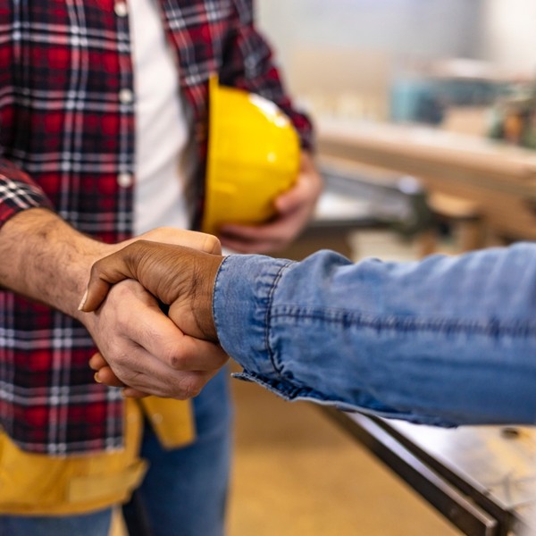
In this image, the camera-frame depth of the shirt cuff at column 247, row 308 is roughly 85.1 centimetres.
